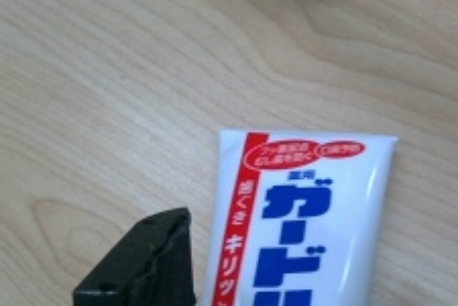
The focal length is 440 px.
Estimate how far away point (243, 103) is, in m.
0.170
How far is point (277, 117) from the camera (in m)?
0.167
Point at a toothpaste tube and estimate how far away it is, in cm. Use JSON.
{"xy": [300, 180], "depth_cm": 13.6}
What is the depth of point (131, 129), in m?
0.169
